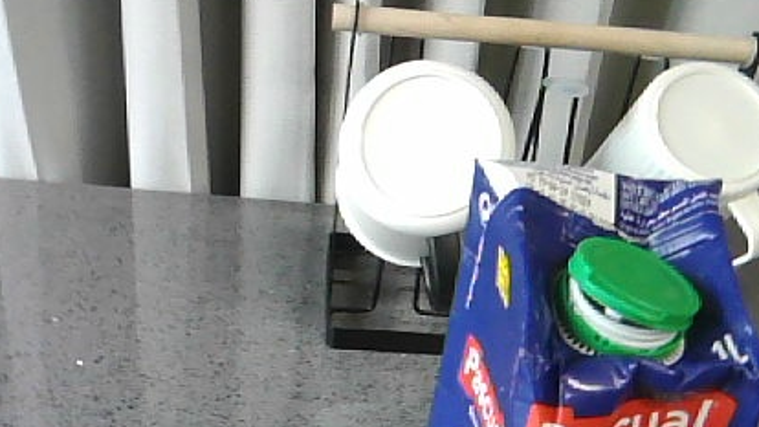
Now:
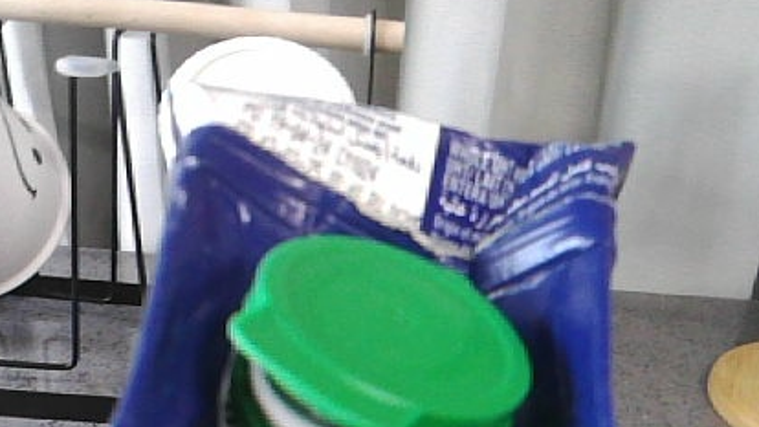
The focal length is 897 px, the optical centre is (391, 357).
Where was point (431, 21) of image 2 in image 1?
[708, 18]
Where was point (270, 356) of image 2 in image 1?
moved
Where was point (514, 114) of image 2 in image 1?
out of view
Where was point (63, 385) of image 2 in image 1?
hidden
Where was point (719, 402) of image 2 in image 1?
out of view
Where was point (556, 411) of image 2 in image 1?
on the gripper
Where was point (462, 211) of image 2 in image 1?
moved
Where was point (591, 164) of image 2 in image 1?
moved
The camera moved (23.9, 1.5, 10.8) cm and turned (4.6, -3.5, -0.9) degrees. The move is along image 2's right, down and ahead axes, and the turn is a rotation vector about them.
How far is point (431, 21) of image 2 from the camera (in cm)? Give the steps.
Same point in image 1: (708, 18)
Lens distortion: small
With the camera's turn undone = (708, 18) rotated by (-4.6, 3.5, 0.9) degrees = (766, 96)
Disparity in x = 766 - 431 = 335 px
Pixels from centre = 766 - 391 = 375 px
Depth = (focal length * move right - pixels from centre * move ahead) / disparity = (897 * 23.9 - 375 * 10.8) / 335 = (21438.3 - 4050) / 335 = 17388.3 / 335 = 51.9 cm
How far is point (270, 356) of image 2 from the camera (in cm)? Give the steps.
Same point in image 1: it moved, so can't triangulate
Estimated depth: about 7.4 cm
